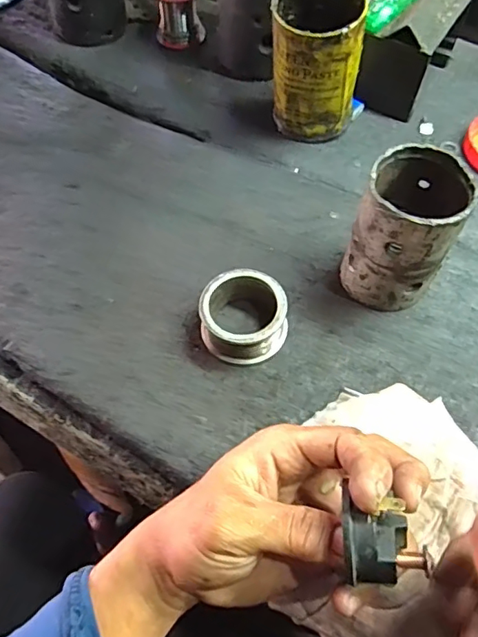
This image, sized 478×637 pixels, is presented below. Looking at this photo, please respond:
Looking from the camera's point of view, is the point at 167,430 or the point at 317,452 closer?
the point at 317,452

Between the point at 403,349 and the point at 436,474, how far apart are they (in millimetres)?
93

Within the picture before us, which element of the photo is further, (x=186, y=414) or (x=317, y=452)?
(x=186, y=414)

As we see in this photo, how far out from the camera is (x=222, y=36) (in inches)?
20.82

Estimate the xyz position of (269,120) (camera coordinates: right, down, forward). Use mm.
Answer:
(30, -195, 515)

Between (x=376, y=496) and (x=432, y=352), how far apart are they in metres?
0.187

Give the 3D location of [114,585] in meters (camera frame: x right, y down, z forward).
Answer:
(-0.068, 0.146, 0.288)

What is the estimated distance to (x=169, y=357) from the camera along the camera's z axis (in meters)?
0.384

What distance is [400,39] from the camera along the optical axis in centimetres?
46.0

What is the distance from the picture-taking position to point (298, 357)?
382 millimetres

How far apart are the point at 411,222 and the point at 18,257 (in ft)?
1.004

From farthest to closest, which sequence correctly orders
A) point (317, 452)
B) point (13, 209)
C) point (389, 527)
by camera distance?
point (13, 209) > point (317, 452) > point (389, 527)

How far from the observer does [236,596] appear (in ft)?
0.914

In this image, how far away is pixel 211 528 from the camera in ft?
0.817

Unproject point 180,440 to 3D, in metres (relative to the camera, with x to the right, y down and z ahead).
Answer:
(-0.039, 0.080, 0.346)

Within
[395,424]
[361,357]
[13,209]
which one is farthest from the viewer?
[13,209]

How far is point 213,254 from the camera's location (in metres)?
0.433

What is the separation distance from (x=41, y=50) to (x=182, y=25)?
0.519 feet

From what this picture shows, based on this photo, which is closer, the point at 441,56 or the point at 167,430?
the point at 167,430

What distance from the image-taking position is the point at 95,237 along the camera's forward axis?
0.445 metres

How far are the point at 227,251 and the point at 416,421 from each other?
0.198 metres

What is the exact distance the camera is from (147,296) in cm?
41.4

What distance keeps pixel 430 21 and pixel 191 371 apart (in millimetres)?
381
